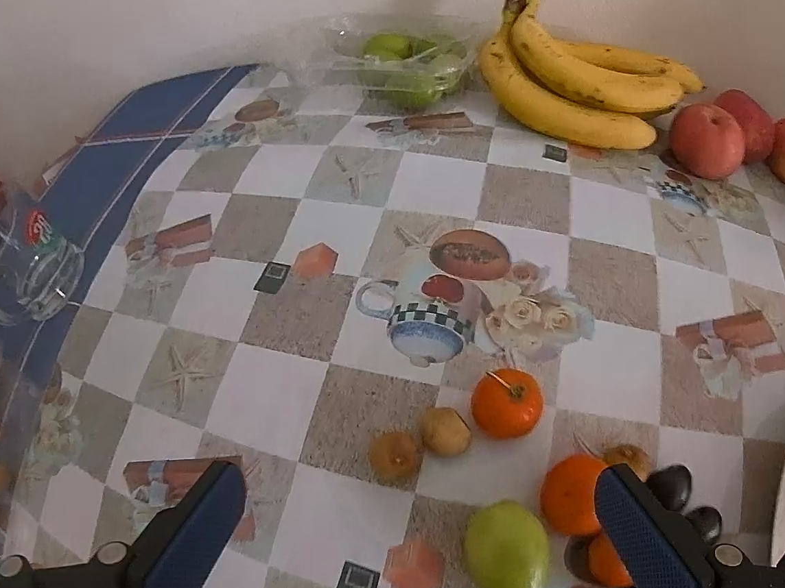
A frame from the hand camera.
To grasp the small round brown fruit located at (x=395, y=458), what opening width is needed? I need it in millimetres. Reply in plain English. Looks like 26 mm.
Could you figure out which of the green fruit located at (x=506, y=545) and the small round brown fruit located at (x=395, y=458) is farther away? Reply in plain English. The farther one is the small round brown fruit.
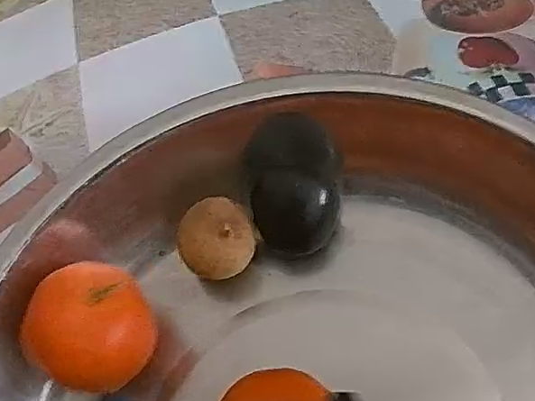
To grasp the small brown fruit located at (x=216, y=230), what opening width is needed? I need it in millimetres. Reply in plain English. Looks like 24 mm.
